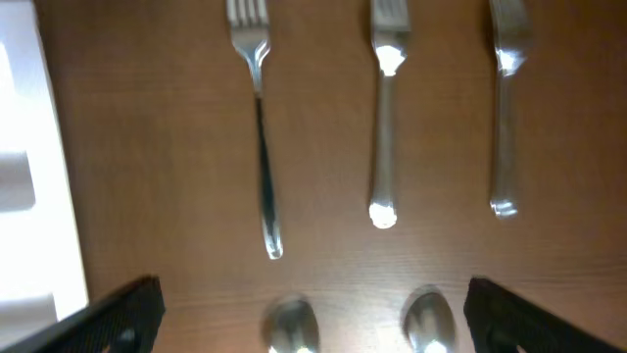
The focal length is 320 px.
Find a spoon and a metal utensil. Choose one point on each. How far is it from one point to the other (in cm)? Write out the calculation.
Spoon: at (290, 329), depth ≈ 26.0 cm
Metal utensil: at (429, 323), depth ≈ 27.3 cm
Difference across the image ≈ 11.9 cm
Depth difference = 27.3 - 26.0 = 1.3 cm
Distance = sqrt(difference across the image^2 + depth difference^2) = sqrt(11.9^2 + 1.3^2) = 12.0 cm
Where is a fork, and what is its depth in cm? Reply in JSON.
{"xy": [251, 50], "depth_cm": 23.0}
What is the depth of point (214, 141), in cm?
23.8
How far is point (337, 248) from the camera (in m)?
0.26
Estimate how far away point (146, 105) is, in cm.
22.9
